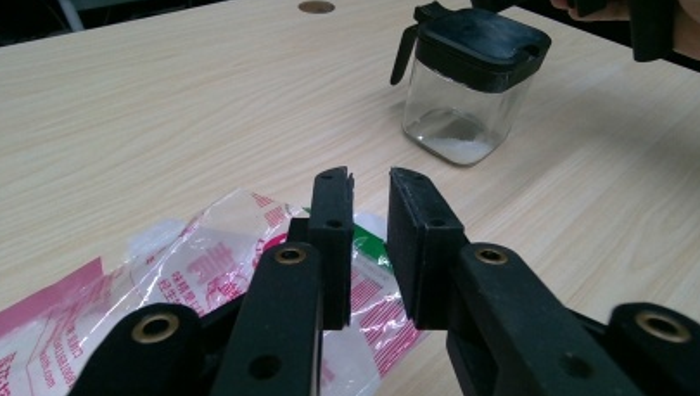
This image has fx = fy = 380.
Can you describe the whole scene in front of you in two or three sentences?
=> My black gripper fingers reach over a light wood-grain table, with a crumpled clear plastic bag printed in pink beneath them. Farther back is a clear jar with a black lid and a little pale material at the bottom. Part of a person's hand is visible at the top right, next to something black.
Calculate the distance from the point at (472, 253) to the jar near (465, 89). Round it. Spell it out.
=> twenty centimetres
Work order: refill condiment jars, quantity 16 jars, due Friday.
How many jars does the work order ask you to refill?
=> 16 jars
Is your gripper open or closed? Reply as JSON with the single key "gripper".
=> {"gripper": "open"}
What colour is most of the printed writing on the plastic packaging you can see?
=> Pink
Compute the depth of the jar near (465, 89) in camera coordinates. Round it. Spell it out.
=> twenty-five centimetres
